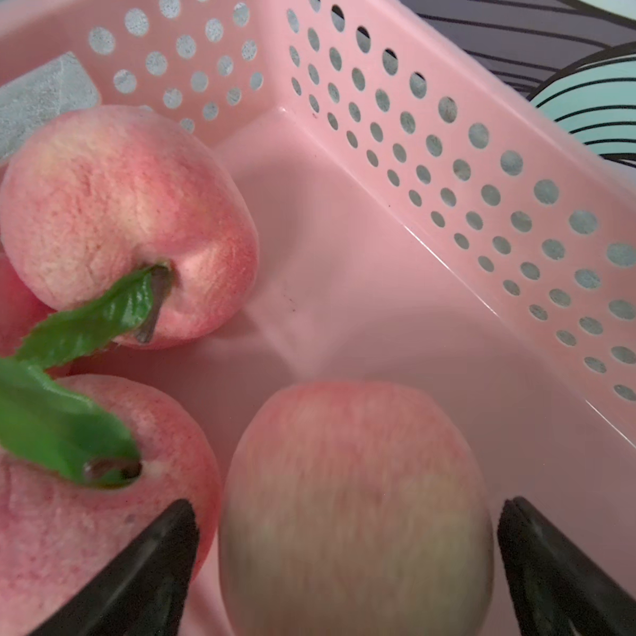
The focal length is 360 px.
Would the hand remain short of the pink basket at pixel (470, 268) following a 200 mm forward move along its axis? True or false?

false

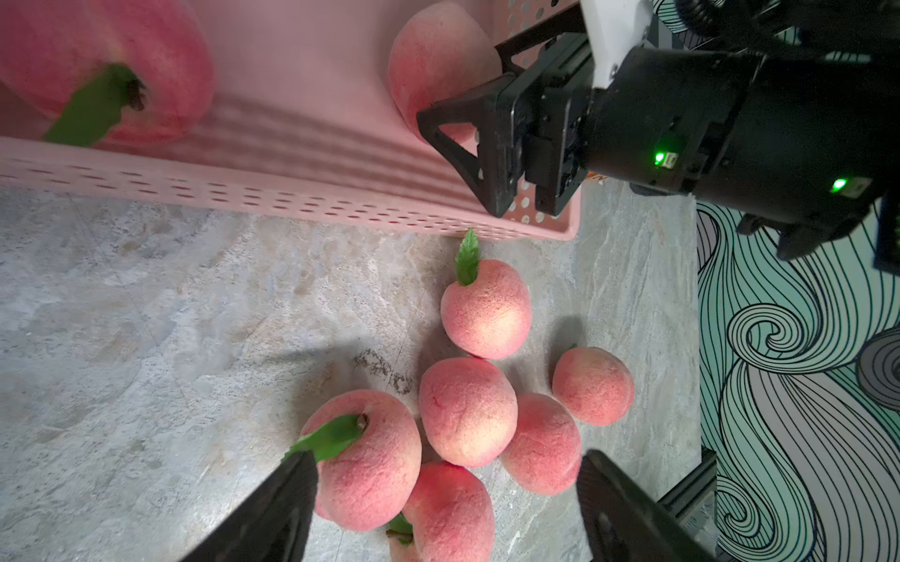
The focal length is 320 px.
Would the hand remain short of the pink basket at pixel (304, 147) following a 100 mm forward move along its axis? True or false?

true

